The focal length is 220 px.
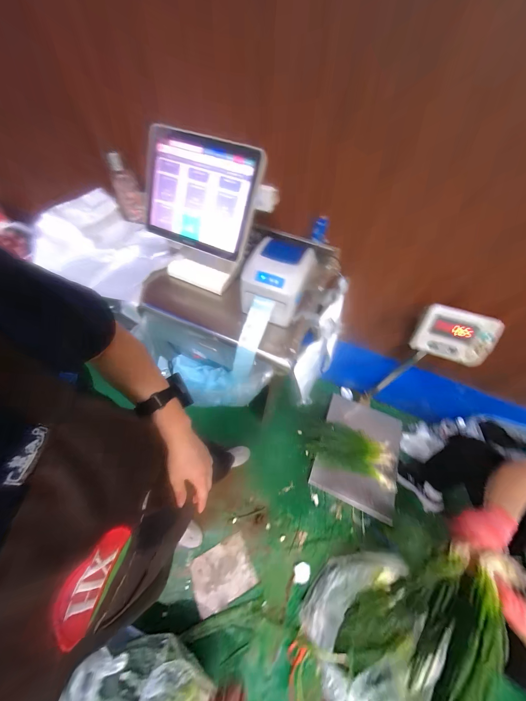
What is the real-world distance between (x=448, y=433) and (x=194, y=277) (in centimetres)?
143.8

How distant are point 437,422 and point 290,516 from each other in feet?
3.010

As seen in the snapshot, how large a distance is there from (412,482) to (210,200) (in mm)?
1492

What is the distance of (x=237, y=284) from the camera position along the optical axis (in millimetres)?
761

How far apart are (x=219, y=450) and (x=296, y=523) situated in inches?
19.37

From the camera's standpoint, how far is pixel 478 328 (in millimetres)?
714

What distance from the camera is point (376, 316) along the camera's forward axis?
901 mm

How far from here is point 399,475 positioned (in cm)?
116.1

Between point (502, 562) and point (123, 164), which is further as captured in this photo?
point (123, 164)

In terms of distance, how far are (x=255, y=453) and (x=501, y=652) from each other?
0.888 m

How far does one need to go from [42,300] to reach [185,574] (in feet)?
3.979

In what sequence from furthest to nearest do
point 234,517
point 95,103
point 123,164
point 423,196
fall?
point 234,517 > point 123,164 > point 95,103 > point 423,196

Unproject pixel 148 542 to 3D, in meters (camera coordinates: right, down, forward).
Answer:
(-0.167, 0.281, 0.324)

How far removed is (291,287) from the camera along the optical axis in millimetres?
623

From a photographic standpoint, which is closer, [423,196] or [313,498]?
[423,196]

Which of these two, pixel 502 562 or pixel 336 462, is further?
pixel 336 462

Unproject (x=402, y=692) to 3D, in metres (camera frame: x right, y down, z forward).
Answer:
(0.448, 1.100, 0.712)

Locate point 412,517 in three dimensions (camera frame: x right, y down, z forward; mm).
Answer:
(753, 841, 1119)

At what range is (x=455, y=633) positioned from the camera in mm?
478

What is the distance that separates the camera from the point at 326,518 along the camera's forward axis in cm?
104.3

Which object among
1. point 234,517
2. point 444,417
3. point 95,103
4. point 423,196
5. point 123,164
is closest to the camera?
point 423,196

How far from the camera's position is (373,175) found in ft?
1.490
